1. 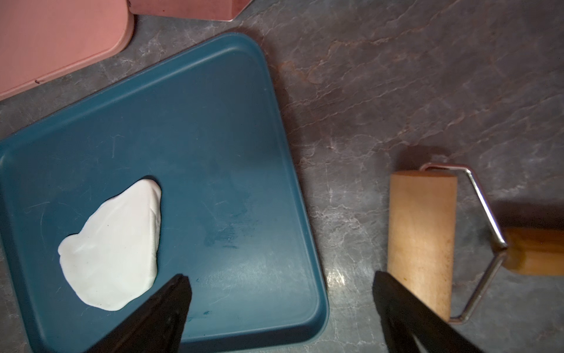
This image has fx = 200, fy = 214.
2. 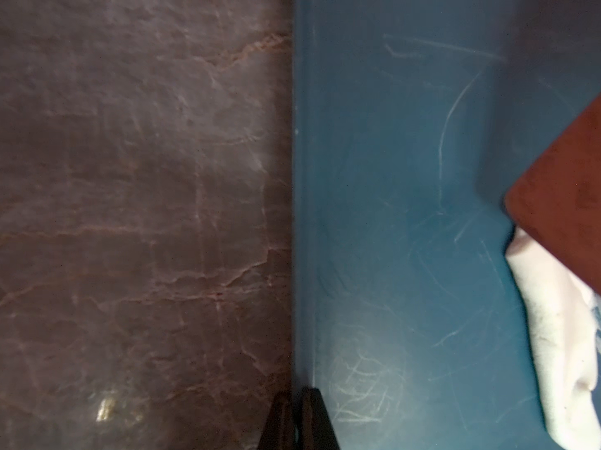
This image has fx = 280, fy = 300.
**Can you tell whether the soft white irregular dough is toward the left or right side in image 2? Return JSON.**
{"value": "right"}

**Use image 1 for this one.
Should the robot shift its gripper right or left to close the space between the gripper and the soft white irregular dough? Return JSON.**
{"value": "left"}

